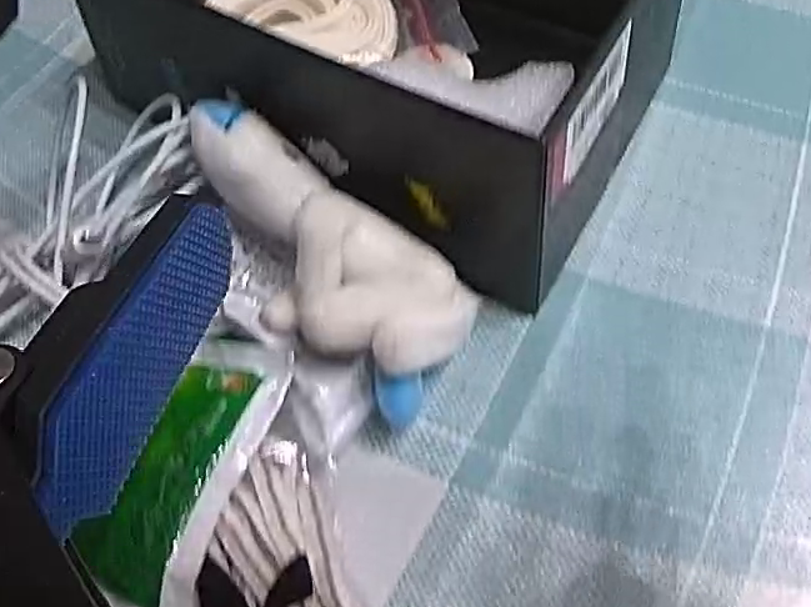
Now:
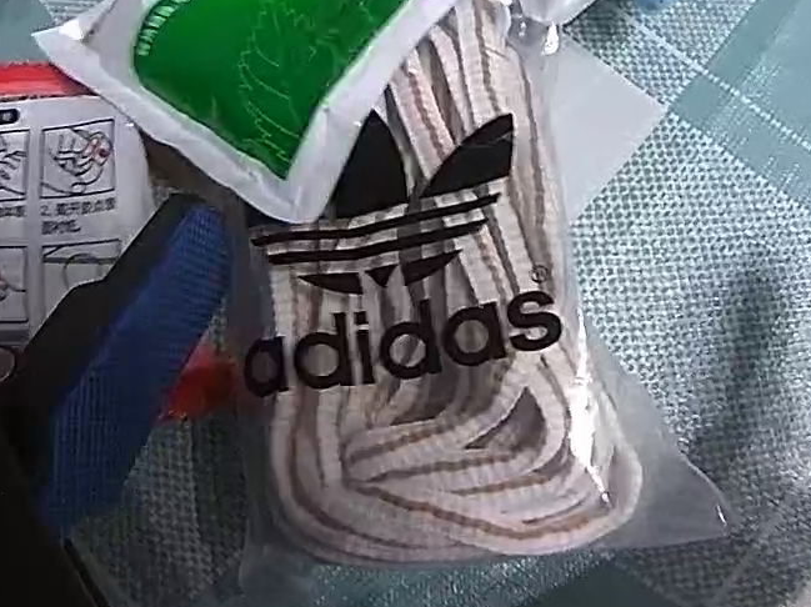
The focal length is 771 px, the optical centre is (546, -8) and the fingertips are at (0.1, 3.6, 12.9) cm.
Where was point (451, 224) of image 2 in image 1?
out of view
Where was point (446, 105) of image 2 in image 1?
[261, 546]
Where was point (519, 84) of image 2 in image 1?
[309, 520]
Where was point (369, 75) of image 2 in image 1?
[190, 546]
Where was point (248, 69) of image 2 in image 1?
[113, 545]
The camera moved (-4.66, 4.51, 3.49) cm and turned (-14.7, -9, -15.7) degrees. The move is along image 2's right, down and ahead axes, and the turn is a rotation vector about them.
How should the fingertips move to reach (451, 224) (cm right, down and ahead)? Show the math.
In image 1: out of view, so can't triangulate
Estimated depth: about 10.5 cm
Right of the camera = (x - centre x) * depth / focal length = (451 - 546) * 10.5 / 771 = -1.3 cm
Down from the camera = (y - centre y) * depth / focal length = (224 - (-8)) * 10.5 / 771 = 3.2 cm
Offset = (right, down, depth) - fingertips = (-1.3, 3.2, 10.5) - (0.1, 3.6, 12.9) = (-1.4, -0.4, -2.4) cm
If I closed now, would that point be between the fingertips? yes
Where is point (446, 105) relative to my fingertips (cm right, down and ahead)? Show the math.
In image 1: (261, 546)
Lens distortion: too large to triangulate
Estimated depth: about 11.5 cm
Right of the camera = (x - centre x) * depth / focal length = (446 - 546) * 11.5 / 771 = -1.5 cm
Down from the camera = (y - centre y) * depth / focal length = (105 - (-8)) * 11.5 / 771 = 1.7 cm
Offset = (right, down, depth) - fingertips = (-1.5, 1.7, 11.5) - (0.1, 3.6, 12.9) = (-1.6, -1.9, -1.4) cm
If I closed now, would that point be between the fingertips? no
